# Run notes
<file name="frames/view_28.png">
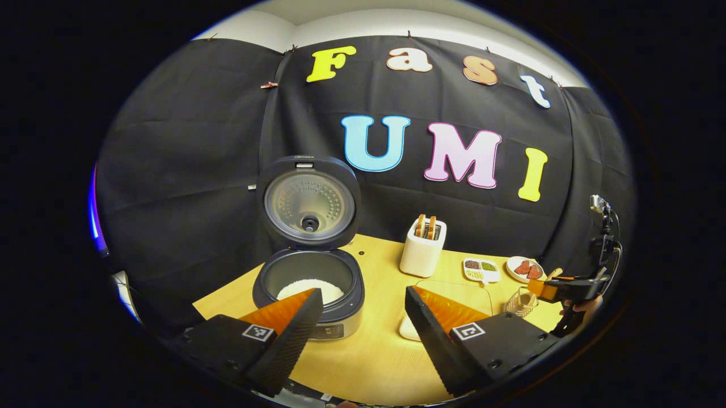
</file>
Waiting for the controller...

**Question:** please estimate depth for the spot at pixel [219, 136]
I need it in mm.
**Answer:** I'd estimate 603mm.

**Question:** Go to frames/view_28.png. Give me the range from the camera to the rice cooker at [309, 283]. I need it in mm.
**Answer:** The rice cooker at [309, 283] sits about 415mm away.

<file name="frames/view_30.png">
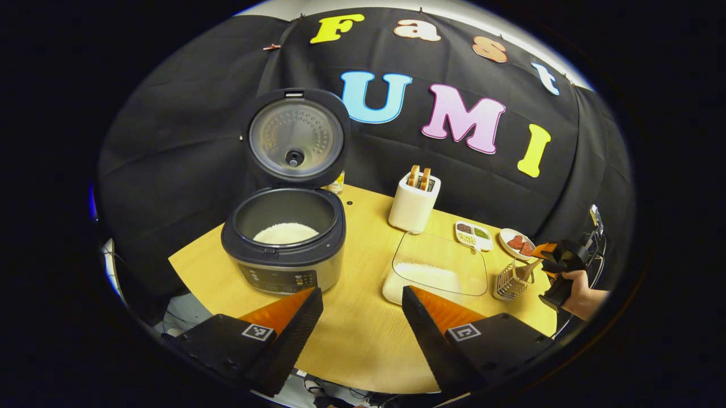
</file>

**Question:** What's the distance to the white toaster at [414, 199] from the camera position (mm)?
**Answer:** 506mm from the camera.

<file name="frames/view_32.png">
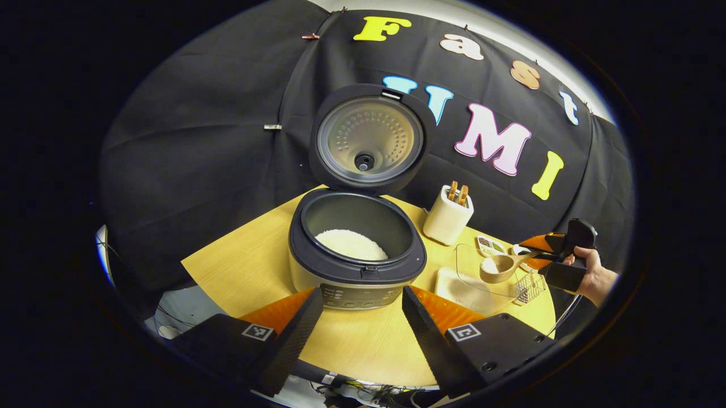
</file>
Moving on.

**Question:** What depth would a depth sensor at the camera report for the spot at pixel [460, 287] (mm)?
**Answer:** Its depth is about 371mm.

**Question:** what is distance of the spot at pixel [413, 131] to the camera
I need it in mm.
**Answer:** Roughly 309mm.

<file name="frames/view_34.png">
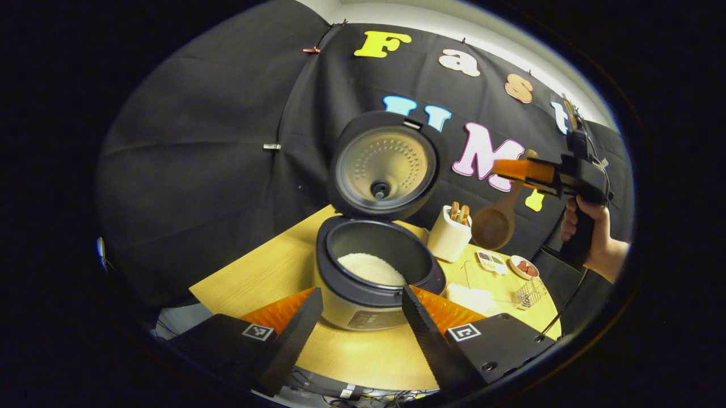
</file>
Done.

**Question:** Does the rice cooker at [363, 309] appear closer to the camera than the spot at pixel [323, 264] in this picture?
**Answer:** Yep

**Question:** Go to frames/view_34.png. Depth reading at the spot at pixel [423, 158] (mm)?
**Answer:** The spot at pixel [423, 158] sits about 339mm away.

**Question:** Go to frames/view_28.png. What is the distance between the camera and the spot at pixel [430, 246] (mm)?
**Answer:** Roughly 513mm.

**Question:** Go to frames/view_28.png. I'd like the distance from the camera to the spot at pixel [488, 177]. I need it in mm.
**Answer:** 671mm or so.

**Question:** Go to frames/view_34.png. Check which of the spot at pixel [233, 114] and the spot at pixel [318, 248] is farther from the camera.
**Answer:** The spot at pixel [233, 114] sits farther back.

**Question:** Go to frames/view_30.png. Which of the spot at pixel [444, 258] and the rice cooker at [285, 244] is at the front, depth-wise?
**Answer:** That would be the rice cooker at [285, 244].

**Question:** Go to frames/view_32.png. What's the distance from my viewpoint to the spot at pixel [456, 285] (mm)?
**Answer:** Looks like 375mm.

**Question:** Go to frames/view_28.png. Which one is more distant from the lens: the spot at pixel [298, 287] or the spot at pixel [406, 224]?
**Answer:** That would be the spot at pixel [406, 224].

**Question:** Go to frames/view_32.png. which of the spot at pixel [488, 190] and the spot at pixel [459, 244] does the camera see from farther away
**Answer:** The spot at pixel [488, 190] is farther.

